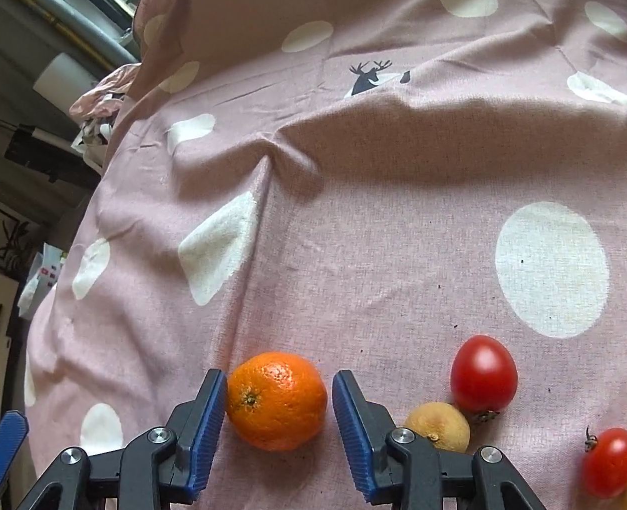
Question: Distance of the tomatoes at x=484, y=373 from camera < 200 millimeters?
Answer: Yes

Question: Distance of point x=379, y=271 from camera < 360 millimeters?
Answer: Yes

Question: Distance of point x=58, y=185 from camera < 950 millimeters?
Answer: No

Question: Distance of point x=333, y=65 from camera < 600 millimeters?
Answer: Yes

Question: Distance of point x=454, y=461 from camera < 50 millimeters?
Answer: No

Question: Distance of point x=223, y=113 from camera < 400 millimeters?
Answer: Yes

